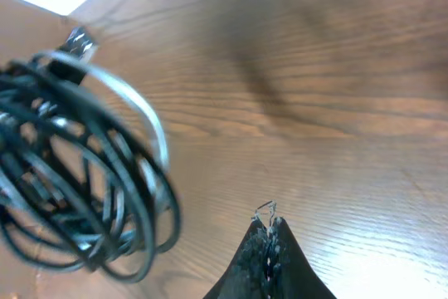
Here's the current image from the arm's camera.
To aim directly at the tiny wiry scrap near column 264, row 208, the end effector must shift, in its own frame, down.
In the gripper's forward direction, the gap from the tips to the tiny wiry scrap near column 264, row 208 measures 0.165 m.
